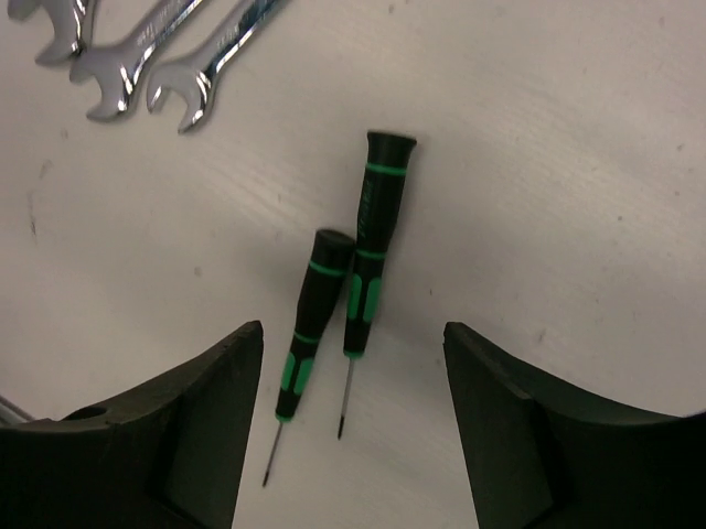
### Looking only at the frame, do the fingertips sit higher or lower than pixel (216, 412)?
higher

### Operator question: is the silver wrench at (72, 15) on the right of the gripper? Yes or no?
no

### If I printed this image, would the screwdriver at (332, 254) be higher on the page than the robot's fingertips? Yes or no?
yes

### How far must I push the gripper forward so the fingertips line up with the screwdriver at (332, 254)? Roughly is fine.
about 4 centimetres

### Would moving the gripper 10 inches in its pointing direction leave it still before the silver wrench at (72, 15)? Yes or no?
no

